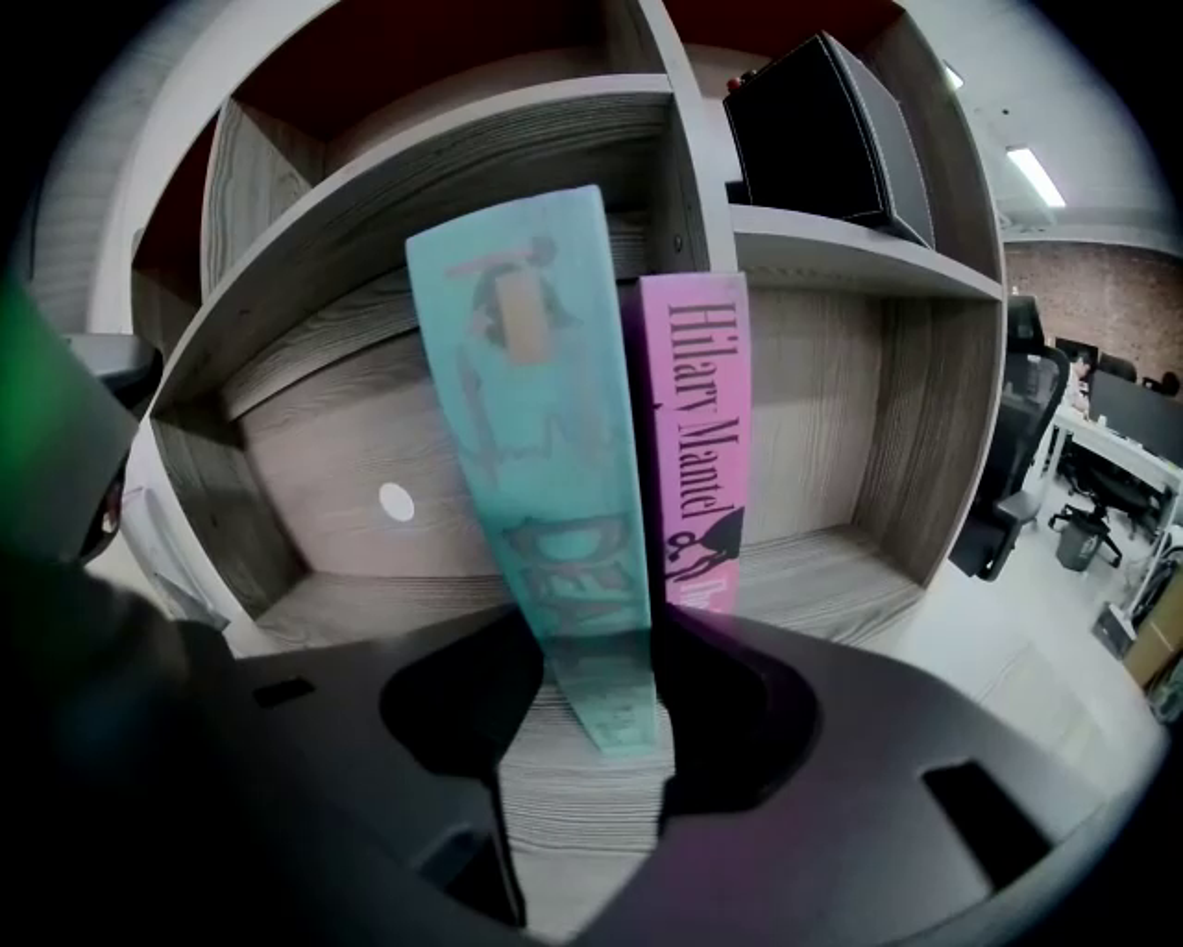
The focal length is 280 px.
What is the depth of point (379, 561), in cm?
31.5
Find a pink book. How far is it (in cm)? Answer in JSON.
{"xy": [695, 350], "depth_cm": 6.9}
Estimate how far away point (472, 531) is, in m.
0.289
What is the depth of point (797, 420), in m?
0.238
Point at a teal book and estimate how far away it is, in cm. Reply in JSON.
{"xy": [511, 283], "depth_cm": 4.6}
